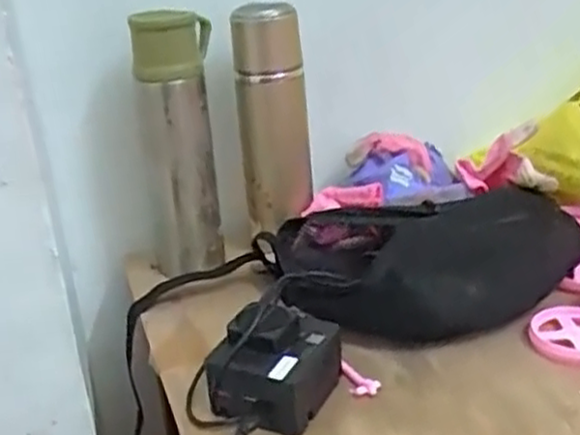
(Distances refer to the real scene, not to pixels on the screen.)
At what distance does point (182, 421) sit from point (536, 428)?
0.236m

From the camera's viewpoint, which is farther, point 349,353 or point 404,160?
point 404,160

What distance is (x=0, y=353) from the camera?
0.600 metres

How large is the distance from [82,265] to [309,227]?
45.3 cm

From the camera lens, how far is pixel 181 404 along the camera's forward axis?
0.535 meters

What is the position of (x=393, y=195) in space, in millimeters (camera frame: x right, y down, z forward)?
(102, -21, 737)

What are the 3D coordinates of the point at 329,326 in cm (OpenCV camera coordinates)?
(2.8, 7.9, 54.3)

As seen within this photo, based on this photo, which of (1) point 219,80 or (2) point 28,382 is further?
(1) point 219,80

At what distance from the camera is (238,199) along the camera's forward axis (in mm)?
1007

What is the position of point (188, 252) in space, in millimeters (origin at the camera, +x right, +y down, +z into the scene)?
(-99, 34, 724)

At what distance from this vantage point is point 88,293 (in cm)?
107.1

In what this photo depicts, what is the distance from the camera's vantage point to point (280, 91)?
0.706 meters

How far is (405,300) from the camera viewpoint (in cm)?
61.9

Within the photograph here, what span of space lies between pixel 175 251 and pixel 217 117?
20.4 cm

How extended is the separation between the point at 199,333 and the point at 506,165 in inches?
14.13

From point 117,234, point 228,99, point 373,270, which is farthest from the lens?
point 117,234

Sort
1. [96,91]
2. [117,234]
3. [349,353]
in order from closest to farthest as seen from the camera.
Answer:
[349,353] < [96,91] < [117,234]

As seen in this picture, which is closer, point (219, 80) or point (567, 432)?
point (567, 432)

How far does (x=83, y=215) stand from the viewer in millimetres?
954

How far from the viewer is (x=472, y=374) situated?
0.552 meters

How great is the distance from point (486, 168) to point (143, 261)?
0.363 m

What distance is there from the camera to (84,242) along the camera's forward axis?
100.2cm

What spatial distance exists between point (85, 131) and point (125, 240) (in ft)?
0.776
